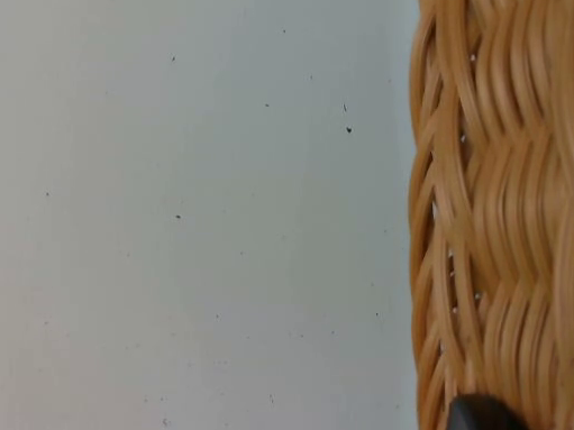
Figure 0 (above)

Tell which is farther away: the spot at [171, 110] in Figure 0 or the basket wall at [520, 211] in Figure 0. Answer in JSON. {"answer": "spot at [171, 110] in Figure 0"}
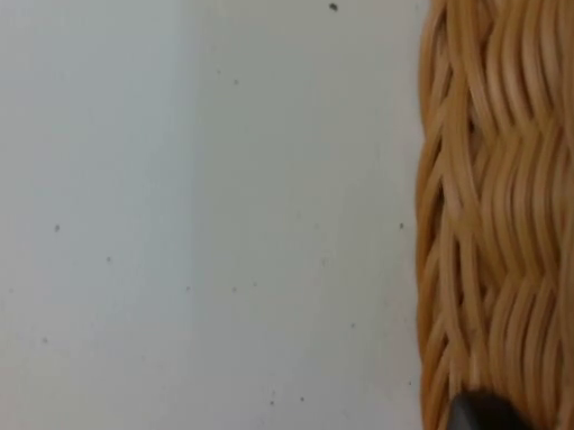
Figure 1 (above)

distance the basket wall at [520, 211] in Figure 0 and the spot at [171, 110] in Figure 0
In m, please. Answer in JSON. {"answer_m": 0.200}
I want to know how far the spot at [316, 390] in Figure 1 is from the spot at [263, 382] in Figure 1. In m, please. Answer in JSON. {"answer_m": 0.011}
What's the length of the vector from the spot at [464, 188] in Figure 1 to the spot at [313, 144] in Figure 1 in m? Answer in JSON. {"answer_m": 0.028}
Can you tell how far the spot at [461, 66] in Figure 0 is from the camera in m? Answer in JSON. {"answer_m": 0.127}
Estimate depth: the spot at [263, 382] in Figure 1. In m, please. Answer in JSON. {"answer_m": 0.122}
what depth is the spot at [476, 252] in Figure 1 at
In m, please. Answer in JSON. {"answer_m": 0.118}
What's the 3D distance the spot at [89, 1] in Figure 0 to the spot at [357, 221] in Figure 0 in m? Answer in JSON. {"answer_m": 0.143}
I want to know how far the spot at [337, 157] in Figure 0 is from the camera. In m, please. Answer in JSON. {"answer_m": 0.304}
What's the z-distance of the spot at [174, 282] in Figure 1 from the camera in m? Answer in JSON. {"answer_m": 0.115}
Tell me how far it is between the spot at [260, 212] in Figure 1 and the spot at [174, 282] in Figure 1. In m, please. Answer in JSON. {"answer_m": 0.019}
